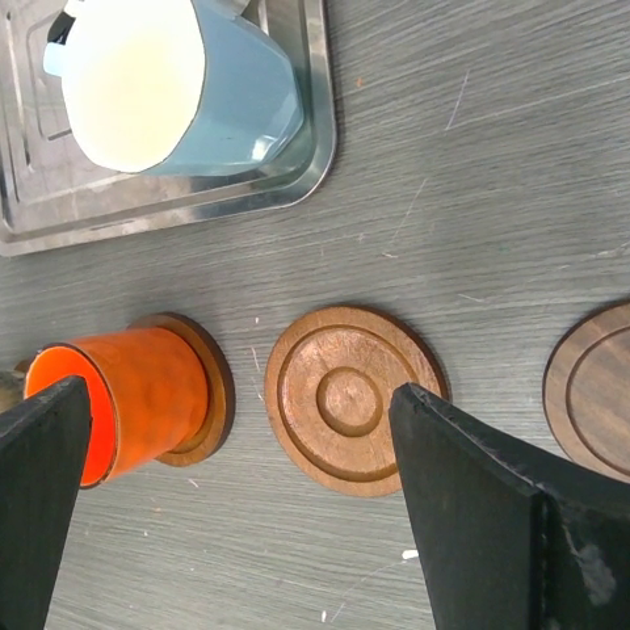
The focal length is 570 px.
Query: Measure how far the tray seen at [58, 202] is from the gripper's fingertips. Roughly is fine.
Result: Looks like 36 cm.
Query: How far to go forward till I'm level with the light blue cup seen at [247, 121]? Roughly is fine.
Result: About 16 cm.
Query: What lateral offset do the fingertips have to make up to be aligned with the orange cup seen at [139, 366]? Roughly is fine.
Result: Roughly 6 cm to the left for the orange cup seen at [139, 366].
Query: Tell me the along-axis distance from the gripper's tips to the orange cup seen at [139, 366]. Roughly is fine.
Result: 11 cm.
